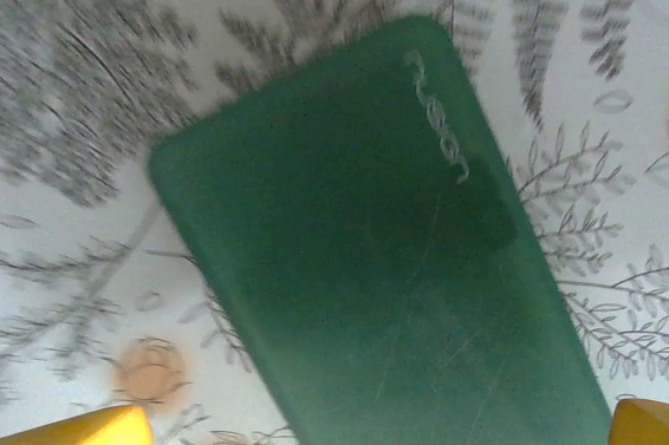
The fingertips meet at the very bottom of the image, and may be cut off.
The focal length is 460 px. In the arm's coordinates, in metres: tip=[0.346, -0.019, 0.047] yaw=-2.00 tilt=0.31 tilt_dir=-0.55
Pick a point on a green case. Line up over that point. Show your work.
Green case: pixel (396, 324)
Going straight down, the gripper lands at: (374, 362)
Offset right in the image ≈ 0.007 m
Offset up in the image ≈ 0.012 m
Image right, in the arm's axes = (cos(yaw), sin(yaw)) = (cos(-2.00), sin(-2.00)) = (-0.416, -0.909)
Image up, in the arm's axes = (-sin(yaw), cos(yaw)) = (0.909, -0.416)
Move = offset right × image right + offset up × image up = 0.007 × (-0.416, -0.909) + 0.012 × (0.909, -0.416) = (0.008, -0.011) m
Goal = tip + move = (0.346, -0.019) + (0.008, -0.011) = (0.354, -0.030) m
Distance to move = √(0.008² + (-0.011)²) = 0.014 m
Already lined up (within 0.02 m)? 0.014 < 0.02, so yes
